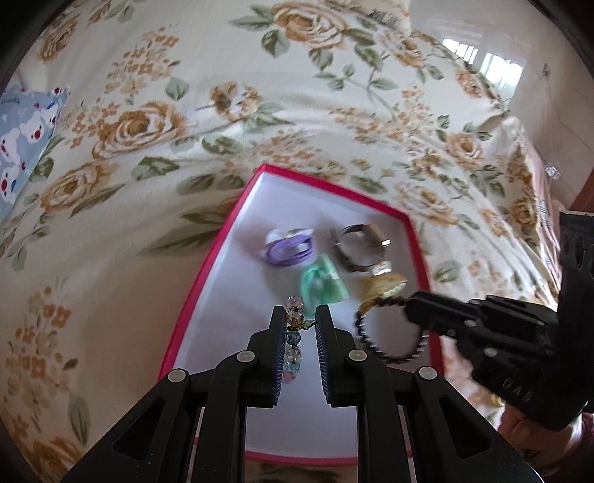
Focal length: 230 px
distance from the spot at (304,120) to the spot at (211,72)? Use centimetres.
I'd say 21.6cm.
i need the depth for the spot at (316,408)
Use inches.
Maybe 5.5in.
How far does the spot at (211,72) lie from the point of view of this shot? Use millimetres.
I'd estimate 294mm.
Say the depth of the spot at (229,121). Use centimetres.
35.2cm, roughly.
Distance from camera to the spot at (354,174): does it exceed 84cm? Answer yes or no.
no
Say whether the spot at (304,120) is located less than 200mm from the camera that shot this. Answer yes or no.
no
